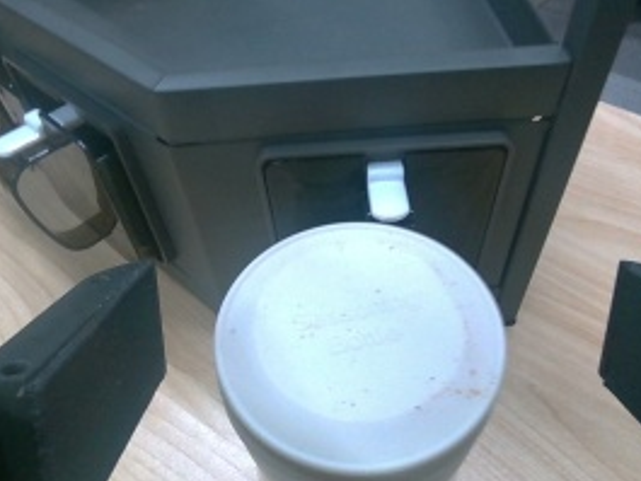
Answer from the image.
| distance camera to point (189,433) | 28.4 centimetres |
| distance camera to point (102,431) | 7.6 centimetres |
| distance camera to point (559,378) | 29.1 centimetres |
